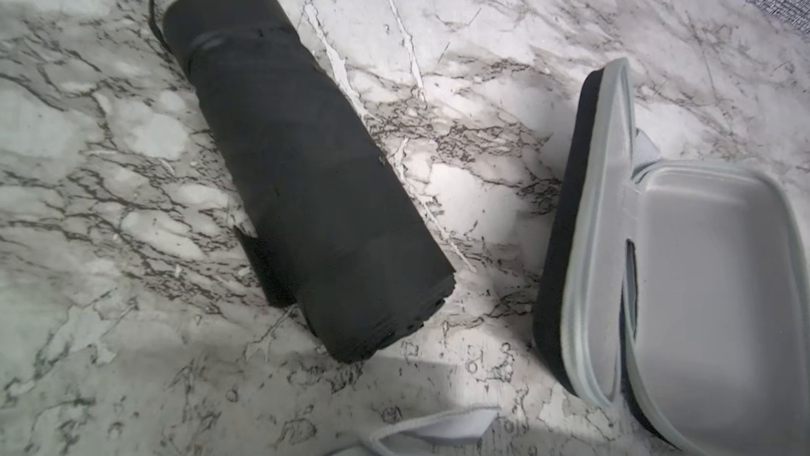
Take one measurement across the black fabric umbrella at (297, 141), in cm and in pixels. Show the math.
True span ~ 5.8 cm
Opposite edges: (233, 180), (352, 108)
Span in the image = sqrt((352 - 233)**2 + (180 - 108)**2) = 139 px
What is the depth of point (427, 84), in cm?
20.8
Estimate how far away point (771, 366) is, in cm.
18.7
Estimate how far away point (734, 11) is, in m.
0.388
